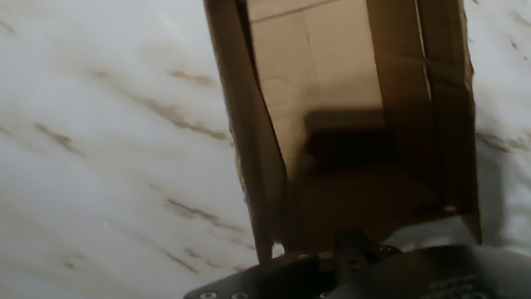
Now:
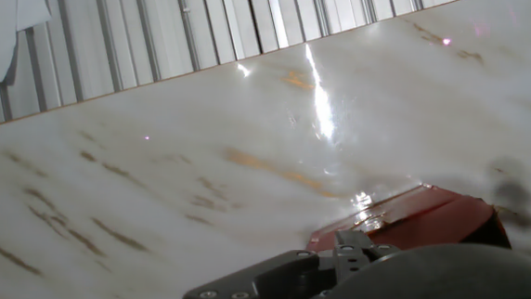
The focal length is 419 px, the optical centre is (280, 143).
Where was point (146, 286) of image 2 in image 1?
[21, 4]
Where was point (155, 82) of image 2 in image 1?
out of view
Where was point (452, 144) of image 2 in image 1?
out of view
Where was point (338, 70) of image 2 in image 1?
out of view
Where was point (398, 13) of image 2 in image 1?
out of view
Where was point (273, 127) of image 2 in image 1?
out of view
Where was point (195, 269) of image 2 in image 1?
out of view
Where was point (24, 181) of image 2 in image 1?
out of view
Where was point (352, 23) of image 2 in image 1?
out of view
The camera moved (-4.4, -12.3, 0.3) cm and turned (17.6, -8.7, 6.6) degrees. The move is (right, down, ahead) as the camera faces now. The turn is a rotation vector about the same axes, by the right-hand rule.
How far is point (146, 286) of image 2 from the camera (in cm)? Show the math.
Match in image 1: (21, 4)
Lens distortion: small
Without the rotation = (21, 4) rotated by (-17.6, 8.7, -6.6) degrees = (105, 166)
Disparity in y = 166 − 286 = -120 px
Pixels from centre = 166 − 143 = 23 px
Depth = (focal length × move down − pixels from centre × move ahead) / disparity = (419 × (-12.3) − 23 × 0.3) / (-120) = (-5153.7 − 6.9) / (-120) = -5160.6 / (-120) = 43.0 cm
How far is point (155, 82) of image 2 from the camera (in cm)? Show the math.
Match in image 1: out of view, so can't triangulate
Estimated depth ≈ 44.2 cm
